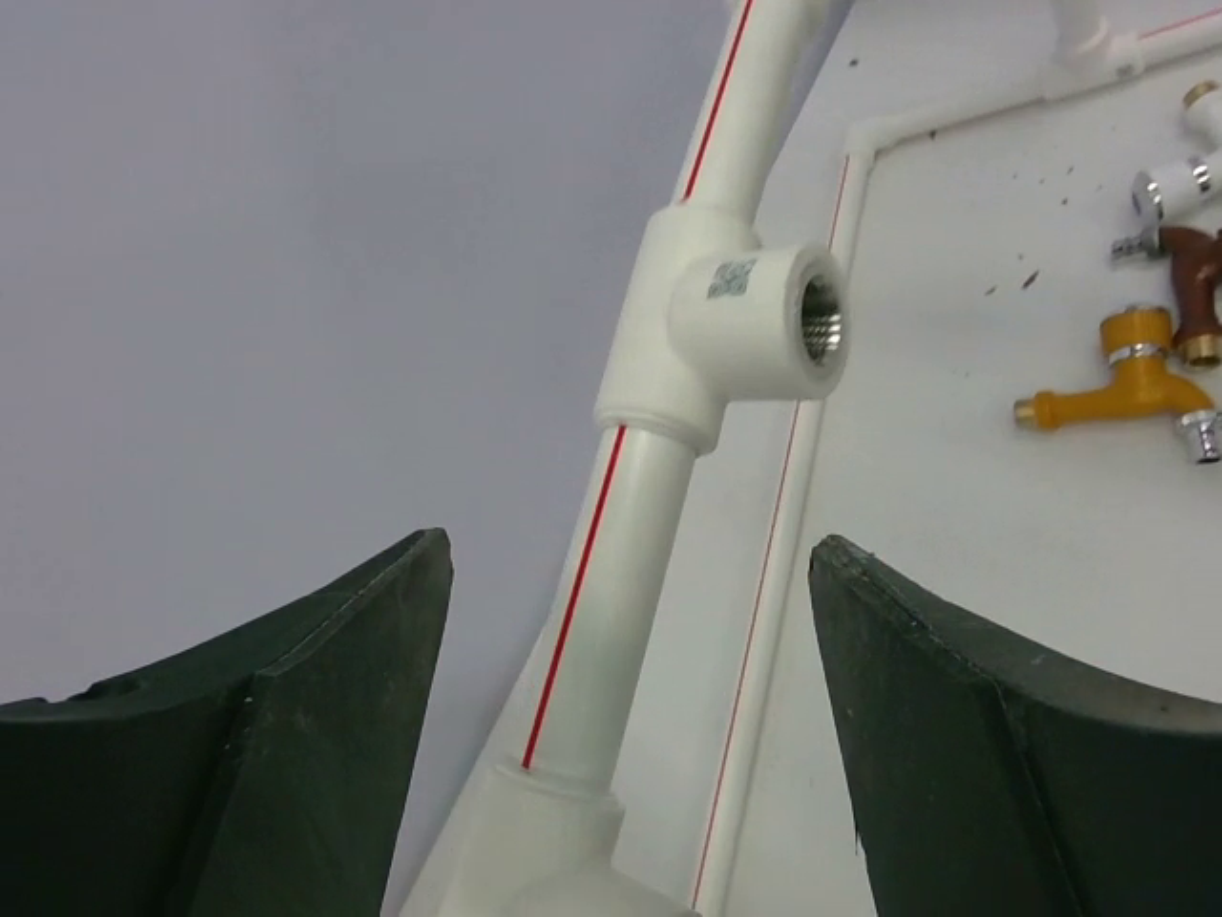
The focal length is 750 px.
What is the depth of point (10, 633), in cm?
47.6
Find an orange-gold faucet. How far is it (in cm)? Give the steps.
Position in the image: (1135, 335)
Edge pixels: (1120, 419), (1144, 307)
Span in the image = √((1144 - 1120)² + (419 - 307)²) = 115 px
Actual span ≈ 7.2 cm
Depth = focal length × actual span / span in the image = 750 × 7.2 / 115 = 47.0 cm
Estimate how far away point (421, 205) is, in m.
0.586
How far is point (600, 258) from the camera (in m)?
0.709
